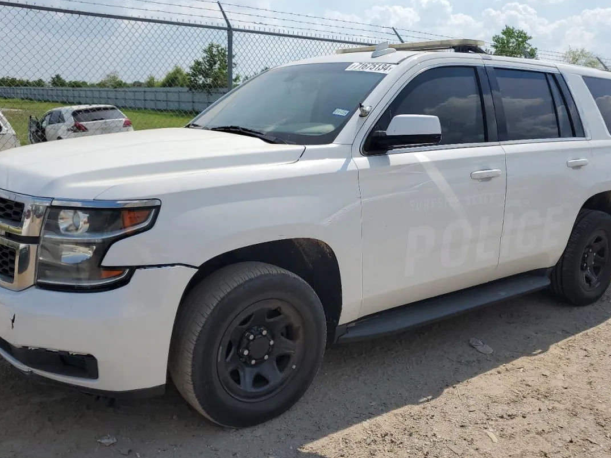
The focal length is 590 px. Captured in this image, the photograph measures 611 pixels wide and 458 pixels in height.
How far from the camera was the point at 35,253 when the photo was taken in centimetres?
254

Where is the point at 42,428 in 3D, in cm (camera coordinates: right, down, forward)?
(-133, 101, 301)

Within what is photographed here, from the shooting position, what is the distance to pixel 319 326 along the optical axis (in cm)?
316

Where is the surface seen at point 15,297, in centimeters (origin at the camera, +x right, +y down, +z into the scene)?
(-128, 30, 259)

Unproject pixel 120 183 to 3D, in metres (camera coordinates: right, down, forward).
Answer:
(-0.80, -0.20, 2.56)

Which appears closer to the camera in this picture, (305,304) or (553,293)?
(305,304)

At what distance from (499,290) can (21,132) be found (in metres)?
10.1

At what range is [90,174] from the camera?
259 cm

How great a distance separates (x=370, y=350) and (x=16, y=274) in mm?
2359

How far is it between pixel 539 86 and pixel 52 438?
3961 millimetres

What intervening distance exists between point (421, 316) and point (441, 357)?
0.52m

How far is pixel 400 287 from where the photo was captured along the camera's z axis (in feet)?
11.5

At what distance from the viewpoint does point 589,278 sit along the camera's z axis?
16.3 feet

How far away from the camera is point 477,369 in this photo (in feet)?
12.7

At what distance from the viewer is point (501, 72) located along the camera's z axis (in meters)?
4.14

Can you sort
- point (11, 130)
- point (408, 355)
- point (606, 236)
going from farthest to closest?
point (11, 130) > point (606, 236) > point (408, 355)

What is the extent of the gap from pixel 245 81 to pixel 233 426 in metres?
2.64

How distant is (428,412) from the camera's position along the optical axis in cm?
330

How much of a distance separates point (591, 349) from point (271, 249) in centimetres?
260

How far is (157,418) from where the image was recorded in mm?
3140

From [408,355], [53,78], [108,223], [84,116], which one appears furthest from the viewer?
[84,116]

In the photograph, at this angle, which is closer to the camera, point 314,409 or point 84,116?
point 314,409

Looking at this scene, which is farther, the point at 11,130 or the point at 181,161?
the point at 11,130
